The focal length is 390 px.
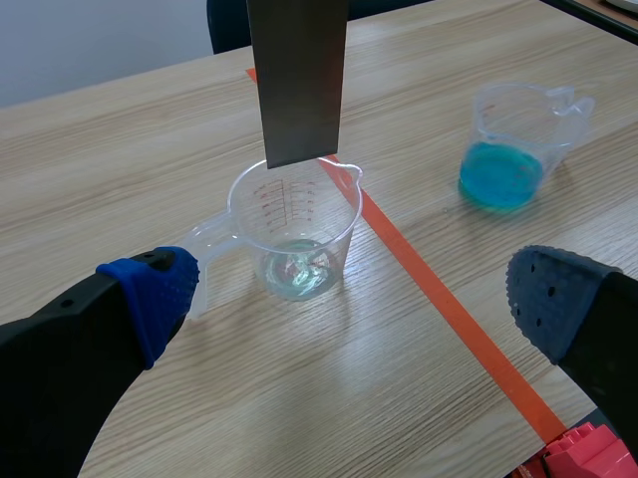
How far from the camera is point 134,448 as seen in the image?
10.40 inches

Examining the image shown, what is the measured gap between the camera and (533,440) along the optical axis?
264mm

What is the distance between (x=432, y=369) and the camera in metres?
0.294

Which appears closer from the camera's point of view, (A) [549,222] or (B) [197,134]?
(A) [549,222]

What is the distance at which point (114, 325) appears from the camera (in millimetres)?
89

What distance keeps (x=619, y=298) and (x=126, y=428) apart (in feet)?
0.993

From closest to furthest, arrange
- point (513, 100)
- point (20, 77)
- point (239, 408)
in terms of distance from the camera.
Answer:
point (239, 408), point (513, 100), point (20, 77)

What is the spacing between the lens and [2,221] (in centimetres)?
39.0

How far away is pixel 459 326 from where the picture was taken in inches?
12.36

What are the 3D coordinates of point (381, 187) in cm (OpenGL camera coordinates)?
(6.2, 6.2, -40.8)

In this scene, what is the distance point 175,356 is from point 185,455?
0.240 ft

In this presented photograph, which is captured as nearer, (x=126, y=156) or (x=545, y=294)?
(x=545, y=294)

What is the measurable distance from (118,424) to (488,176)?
36.5 cm

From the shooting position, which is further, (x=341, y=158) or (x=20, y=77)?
(x=20, y=77)

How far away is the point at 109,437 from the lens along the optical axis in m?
0.268

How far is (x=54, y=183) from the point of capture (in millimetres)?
422

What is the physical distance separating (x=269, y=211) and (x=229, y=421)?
0.171 m

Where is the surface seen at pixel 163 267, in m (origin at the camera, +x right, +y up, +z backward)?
(-0.042, -0.005, -0.104)

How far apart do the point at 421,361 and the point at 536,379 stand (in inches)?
3.34

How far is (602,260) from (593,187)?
3.73 inches

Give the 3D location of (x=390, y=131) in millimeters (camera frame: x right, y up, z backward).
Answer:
(81, 136, -463)

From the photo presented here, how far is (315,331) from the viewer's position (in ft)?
1.031

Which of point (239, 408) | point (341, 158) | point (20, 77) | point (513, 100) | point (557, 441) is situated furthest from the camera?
point (20, 77)
